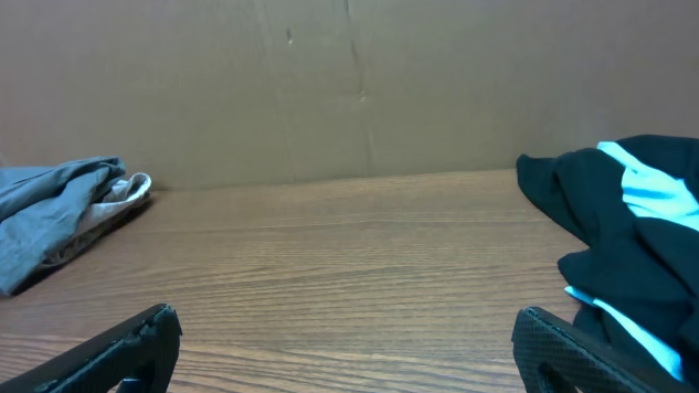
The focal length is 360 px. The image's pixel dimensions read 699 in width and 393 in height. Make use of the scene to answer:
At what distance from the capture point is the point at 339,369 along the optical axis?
29.9 cm

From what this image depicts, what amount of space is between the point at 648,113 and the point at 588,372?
653 mm

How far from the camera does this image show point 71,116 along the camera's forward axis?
0.693 meters

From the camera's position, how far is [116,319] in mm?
395

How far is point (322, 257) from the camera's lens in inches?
17.58

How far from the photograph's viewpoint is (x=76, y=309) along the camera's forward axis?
1.385ft

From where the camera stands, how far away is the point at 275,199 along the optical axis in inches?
24.50

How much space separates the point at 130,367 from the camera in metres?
0.074

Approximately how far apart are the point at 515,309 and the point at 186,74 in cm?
61.3

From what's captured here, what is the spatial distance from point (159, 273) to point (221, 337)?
0.175 metres

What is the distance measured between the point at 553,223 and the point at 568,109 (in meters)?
0.229

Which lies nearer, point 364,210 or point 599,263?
point 599,263

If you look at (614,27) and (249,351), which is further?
(614,27)

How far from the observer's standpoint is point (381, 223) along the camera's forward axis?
19.60 inches

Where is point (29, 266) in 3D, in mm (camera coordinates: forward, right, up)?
(472, -430, -94)

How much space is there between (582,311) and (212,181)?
2.099 feet

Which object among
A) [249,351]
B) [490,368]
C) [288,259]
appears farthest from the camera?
[288,259]

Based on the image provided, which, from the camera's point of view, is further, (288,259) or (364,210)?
(364,210)

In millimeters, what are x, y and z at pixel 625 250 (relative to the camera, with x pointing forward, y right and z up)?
(335, 258, -50)

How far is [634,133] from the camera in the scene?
563mm

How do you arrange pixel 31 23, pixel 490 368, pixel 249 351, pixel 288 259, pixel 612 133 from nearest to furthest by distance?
pixel 490 368
pixel 249 351
pixel 288 259
pixel 612 133
pixel 31 23

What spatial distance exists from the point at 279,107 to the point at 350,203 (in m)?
0.214

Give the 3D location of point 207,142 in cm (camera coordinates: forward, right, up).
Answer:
(67.6, -27.1, 10.2)
